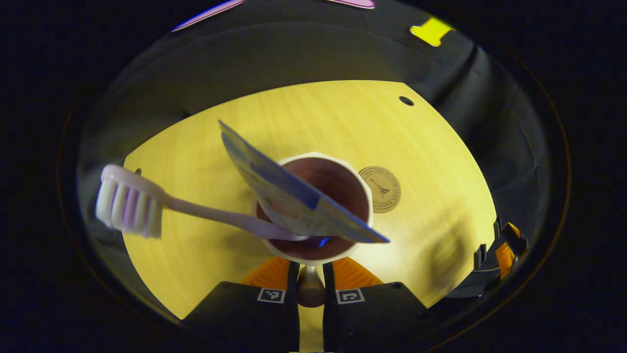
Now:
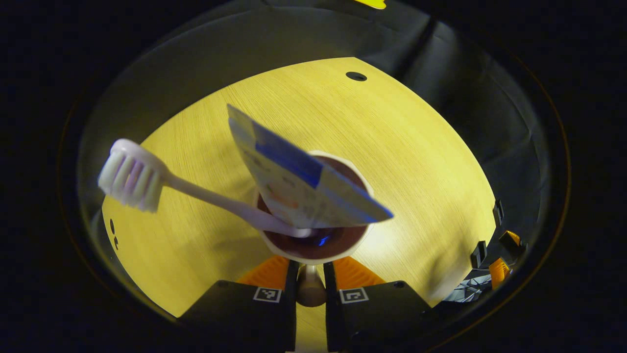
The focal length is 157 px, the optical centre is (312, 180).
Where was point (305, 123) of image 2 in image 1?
[376, 127]
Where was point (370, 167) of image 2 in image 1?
[416, 165]
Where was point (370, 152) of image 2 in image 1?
[416, 156]
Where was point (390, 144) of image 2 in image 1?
[428, 154]
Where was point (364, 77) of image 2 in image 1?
[411, 102]
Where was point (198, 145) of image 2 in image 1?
[288, 121]
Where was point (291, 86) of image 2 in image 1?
[363, 98]
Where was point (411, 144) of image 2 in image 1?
[441, 157]
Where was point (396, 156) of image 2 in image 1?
[431, 162]
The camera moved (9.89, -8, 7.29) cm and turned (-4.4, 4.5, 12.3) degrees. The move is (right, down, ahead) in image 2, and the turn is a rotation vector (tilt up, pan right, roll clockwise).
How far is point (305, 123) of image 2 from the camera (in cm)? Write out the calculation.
In image 1: (376, 127)
Lens distortion: too large to triangulate
Depth by eye ~ 24.6 cm
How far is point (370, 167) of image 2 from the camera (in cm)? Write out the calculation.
In image 1: (416, 165)
Lens distortion: too large to triangulate
Depth by eye ~ 22.2 cm
